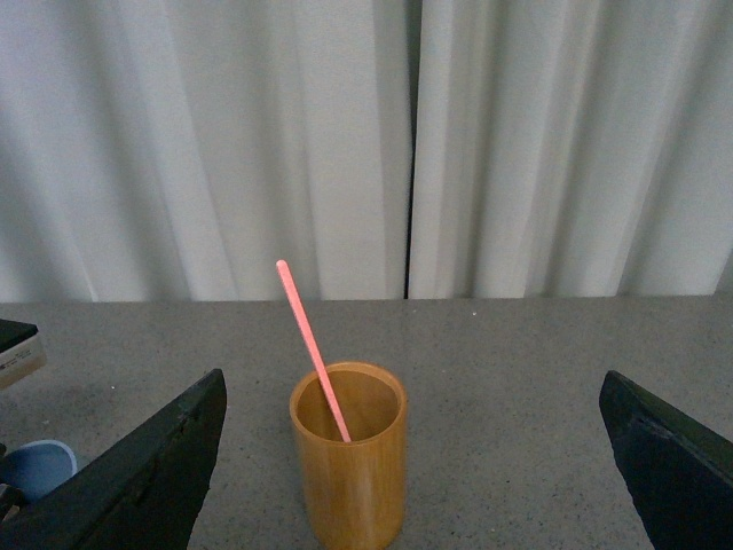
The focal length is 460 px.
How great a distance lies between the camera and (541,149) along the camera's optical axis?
552 mm

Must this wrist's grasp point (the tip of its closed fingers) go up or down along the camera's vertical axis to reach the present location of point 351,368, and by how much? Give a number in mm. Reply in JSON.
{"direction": "down", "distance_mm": 43}

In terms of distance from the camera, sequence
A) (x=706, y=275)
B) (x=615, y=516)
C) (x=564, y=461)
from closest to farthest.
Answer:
(x=615, y=516) < (x=564, y=461) < (x=706, y=275)

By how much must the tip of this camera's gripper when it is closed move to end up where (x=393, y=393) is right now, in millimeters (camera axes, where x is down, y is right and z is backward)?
(57, 11, -224)

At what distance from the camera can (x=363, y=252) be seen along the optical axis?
62.7 centimetres

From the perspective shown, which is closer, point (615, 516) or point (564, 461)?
point (615, 516)

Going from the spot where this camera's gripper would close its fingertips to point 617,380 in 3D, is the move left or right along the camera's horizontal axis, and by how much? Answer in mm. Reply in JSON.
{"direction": "right", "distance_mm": 45}

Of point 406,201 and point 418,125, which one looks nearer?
point 418,125

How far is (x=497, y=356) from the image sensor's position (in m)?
0.545

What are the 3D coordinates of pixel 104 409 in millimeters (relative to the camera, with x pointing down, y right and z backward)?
(137, -279, -481)

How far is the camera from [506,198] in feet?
1.978

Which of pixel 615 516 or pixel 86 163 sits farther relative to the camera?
pixel 86 163

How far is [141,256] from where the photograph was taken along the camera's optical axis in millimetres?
656

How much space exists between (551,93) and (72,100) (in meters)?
0.559

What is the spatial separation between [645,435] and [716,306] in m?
0.697

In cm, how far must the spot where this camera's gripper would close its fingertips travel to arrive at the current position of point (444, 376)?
43.3

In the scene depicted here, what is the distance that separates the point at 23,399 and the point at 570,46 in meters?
0.722

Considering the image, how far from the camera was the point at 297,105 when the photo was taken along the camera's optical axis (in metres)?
0.563

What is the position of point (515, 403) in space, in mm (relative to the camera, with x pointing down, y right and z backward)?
(128, 155, -476)

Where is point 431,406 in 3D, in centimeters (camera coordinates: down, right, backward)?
(13.1, 6.7, -47.7)

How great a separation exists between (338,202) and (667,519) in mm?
539

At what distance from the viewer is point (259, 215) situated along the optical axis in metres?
0.609

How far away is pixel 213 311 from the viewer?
2.111 feet

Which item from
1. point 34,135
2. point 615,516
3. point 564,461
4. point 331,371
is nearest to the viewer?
point 331,371

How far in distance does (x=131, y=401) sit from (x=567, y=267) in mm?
599

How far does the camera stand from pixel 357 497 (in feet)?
0.995

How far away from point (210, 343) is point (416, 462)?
0.308m
